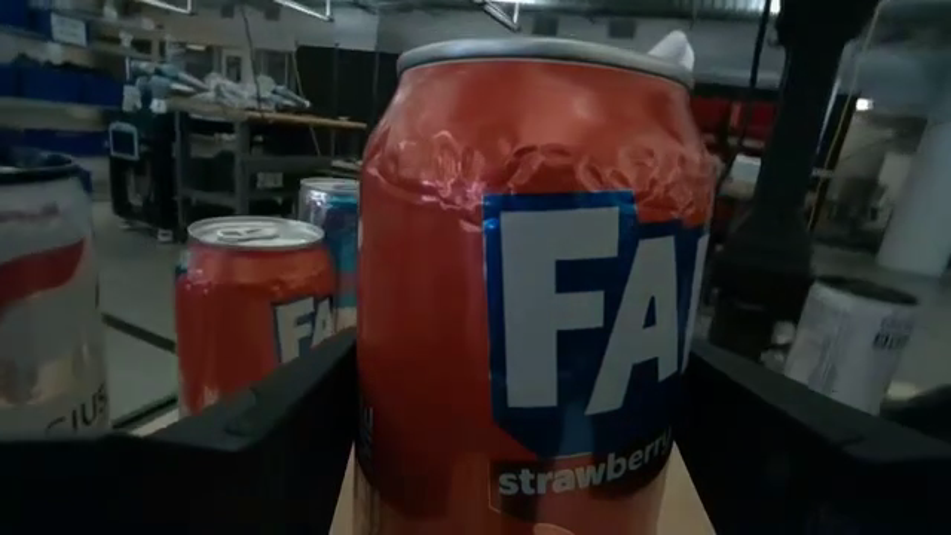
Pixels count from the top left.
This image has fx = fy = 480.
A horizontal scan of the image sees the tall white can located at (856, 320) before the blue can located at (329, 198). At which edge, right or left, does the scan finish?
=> left
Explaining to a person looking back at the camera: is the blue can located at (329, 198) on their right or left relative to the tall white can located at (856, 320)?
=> right
